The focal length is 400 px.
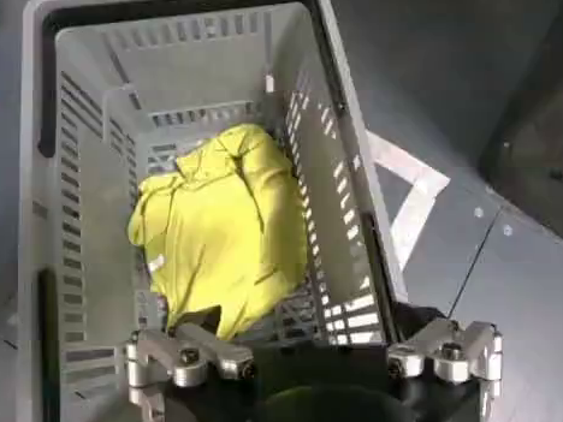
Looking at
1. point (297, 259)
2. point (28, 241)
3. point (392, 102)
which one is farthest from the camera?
point (392, 102)

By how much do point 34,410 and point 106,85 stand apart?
37.9cm

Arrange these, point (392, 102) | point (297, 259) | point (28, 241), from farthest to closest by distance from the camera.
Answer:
point (392, 102) > point (297, 259) > point (28, 241)

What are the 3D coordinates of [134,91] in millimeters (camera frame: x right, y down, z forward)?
(-196, -159, 534)

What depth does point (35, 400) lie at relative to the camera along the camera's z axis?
0.980 feet

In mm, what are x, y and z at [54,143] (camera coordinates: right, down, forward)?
(-224, -67, 396)

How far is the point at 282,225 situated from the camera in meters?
0.529

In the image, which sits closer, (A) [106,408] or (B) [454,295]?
(A) [106,408]

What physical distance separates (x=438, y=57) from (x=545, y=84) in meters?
0.188

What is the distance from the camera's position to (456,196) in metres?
0.607

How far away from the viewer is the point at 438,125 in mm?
648

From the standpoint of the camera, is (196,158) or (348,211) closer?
(348,211)

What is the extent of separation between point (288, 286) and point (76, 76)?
36.0 cm

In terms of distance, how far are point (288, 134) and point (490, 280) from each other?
0.362 m

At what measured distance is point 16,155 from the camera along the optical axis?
61.9cm

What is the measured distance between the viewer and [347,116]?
367 millimetres

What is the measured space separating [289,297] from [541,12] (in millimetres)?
701

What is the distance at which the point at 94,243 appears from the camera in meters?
0.430

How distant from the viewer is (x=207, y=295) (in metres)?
0.488

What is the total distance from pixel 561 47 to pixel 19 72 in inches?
36.93

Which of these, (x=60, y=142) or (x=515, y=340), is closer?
(x=60, y=142)

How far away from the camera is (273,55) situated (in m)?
0.516

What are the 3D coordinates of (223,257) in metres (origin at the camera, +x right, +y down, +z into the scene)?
(-0.073, 0.059, 0.500)
